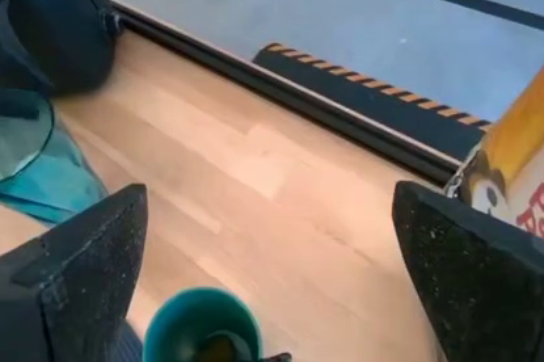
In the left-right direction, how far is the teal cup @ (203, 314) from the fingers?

0.028 m to the left or so.

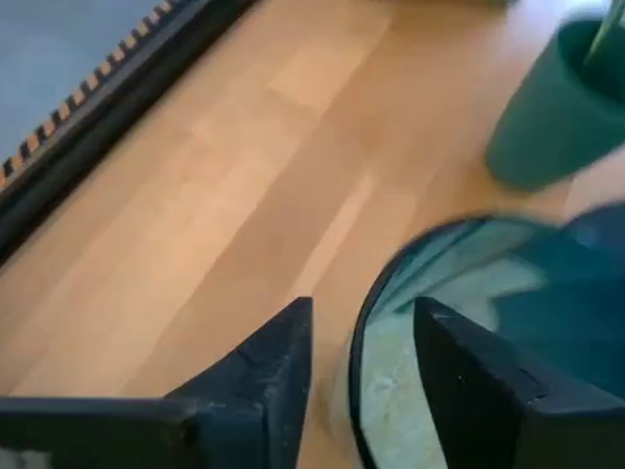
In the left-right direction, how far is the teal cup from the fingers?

0.127 m to the right or so.

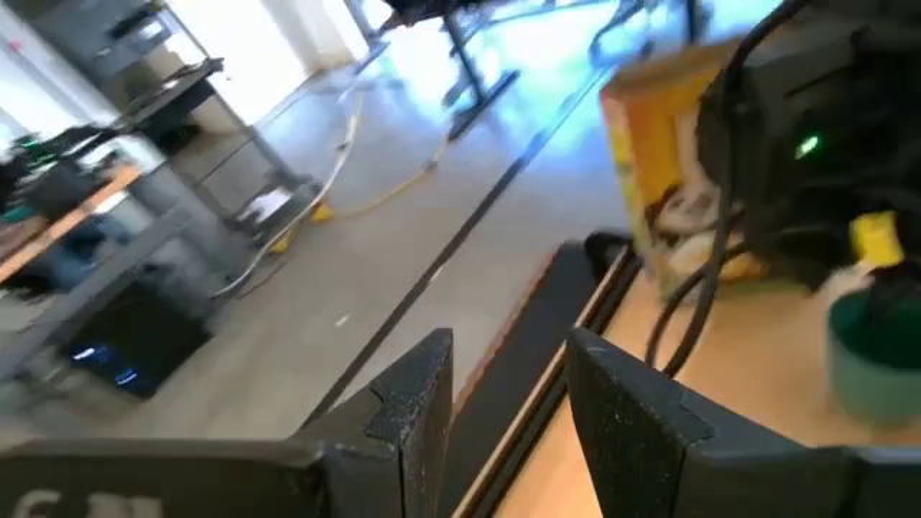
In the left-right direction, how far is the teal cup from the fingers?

0.282 m to the right or so.

